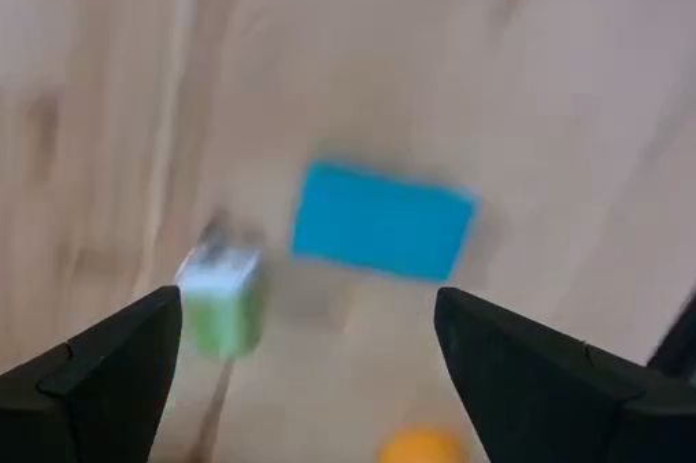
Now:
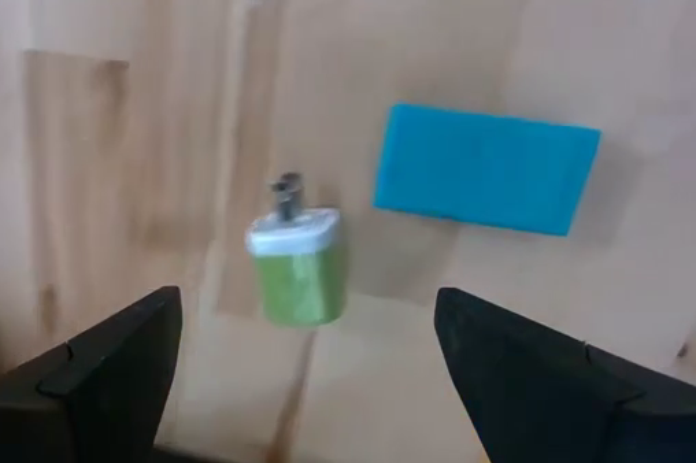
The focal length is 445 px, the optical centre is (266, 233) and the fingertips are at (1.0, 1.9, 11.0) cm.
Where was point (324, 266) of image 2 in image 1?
[247, 302]
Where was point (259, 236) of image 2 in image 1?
[192, 272]
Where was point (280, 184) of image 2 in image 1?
[209, 225]
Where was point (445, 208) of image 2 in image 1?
[352, 255]
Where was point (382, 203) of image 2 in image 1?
[300, 248]
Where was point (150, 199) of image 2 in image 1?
[80, 230]
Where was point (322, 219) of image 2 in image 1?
[246, 260]
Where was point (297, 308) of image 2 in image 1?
[224, 339]
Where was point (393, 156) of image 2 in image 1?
[308, 214]
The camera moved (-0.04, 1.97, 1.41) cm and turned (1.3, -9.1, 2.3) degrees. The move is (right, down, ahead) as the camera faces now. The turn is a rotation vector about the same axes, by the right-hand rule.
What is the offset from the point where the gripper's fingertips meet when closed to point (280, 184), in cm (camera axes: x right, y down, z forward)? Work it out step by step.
Same point in image 1: (209, 225)
Lens distortion: small
Without the rotation = (209, 225) rotated by (-1.3, 9.1, -2.3) degrees = (280, 236)
Parallax in y = 236 - 184 = 52 px
Pixels from centre = 236 - 233 = 3 px
Depth = (focal length * move down - pixels from centre * move ahead) / parallax = (445 * 1.97 - 3 * 1.41) / 52 = (876.65 - 4.23) / 52 = 872.42 / 52 = 16.8 cm
Right of the camera = (x - centre x) * depth / focal length = (280 - 266) * 16.8 / 445 = 0.5 cm
Down from the camera = (y - centre y) * depth / focal length = (184 - 233) * 16.8 / 445 = -1.8 cm
Offset = (right, down, depth) - fingertips = (0.5, -1.8, 16.8) - (1.0, 1.9, 11.0) = (-0.5, -3.7, 5.8) cm
Between the fingers? no
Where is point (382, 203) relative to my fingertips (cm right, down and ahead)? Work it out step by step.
Same point in image 1: (300, 248)
Lens distortion: small
Without the rotation = (300, 248) rotated by (-1.3, 9.1, -2.3) degrees = (373, 256)
Parallax in y = 256 - 203 = 53 px
Pixels from centre = 256 - 233 = 23 px
Depth = (focal length * move down - pixels from centre * move ahead) / parallax = (445 * 1.97 - 23 * 1.41) / 53 = (876.65 - 32.43) / 53 = 844.22 / 53 = 15.9 cm
Right of the camera = (x - centre x) * depth / focal length = (382 - 266) * 15.9 / 445 = 4.1 cm
Down from the camera = (y - centre y) * depth / focal length = (203 - 233) * 15.9 / 445 = -1.1 cm
Offset = (right, down, depth) - fingertips = (4.1, -1.1, 15.9) - (1.0, 1.9, 11.0) = (3.1, -3.0, 4.9) cm
Between the fingers? no
